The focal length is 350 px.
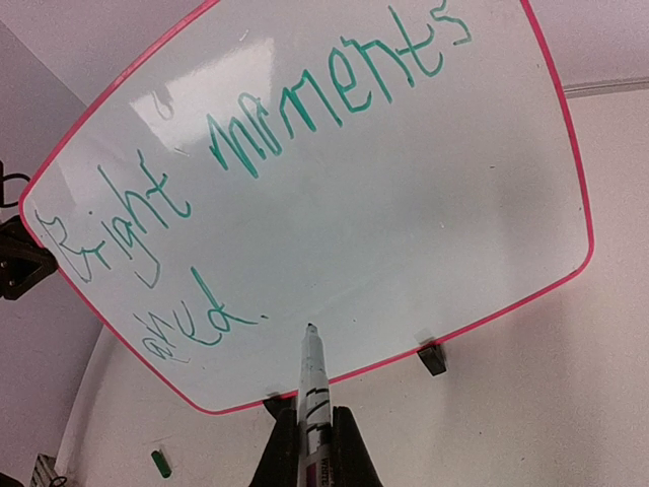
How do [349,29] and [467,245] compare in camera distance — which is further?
[467,245]

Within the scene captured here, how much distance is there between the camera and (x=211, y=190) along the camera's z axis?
0.703 ft

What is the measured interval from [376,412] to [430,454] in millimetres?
63

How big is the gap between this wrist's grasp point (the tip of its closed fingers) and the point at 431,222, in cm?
15.6

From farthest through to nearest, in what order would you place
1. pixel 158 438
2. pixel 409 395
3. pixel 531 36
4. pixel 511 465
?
pixel 158 438, pixel 409 395, pixel 511 465, pixel 531 36

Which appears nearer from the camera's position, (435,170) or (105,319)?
(435,170)

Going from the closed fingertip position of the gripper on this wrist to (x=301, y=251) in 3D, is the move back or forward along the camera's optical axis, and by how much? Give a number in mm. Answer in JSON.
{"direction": "forward", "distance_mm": 140}

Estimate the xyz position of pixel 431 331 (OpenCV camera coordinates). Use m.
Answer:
(0.091, 0.069, 0.262)

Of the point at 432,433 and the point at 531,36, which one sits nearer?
the point at 531,36

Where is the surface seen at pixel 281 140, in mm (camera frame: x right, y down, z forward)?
(-20, -60, 196)

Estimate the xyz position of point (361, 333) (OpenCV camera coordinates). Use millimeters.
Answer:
(35, 70, 268)

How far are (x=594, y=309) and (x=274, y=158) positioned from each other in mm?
279

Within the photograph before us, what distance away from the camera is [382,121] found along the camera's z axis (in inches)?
7.33

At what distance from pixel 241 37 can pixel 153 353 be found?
283 mm

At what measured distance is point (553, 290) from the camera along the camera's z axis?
0.26 m

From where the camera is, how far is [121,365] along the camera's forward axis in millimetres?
541

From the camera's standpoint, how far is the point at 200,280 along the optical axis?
9.93 inches

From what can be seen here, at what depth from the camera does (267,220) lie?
0.22 meters

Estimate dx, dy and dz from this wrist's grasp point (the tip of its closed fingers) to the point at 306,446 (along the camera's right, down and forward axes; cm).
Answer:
(-0.5, 0.0, -1.6)

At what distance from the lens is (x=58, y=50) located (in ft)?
1.77

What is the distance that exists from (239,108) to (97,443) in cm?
60.6

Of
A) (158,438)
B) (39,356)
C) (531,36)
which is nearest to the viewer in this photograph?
(531,36)

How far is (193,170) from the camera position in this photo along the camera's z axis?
0.21m

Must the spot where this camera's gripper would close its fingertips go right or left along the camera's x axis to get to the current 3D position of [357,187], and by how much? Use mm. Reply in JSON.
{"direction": "right", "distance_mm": 22}

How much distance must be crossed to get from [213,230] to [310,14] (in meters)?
0.15

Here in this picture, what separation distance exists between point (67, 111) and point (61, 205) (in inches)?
24.89

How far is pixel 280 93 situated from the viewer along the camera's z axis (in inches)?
7.14
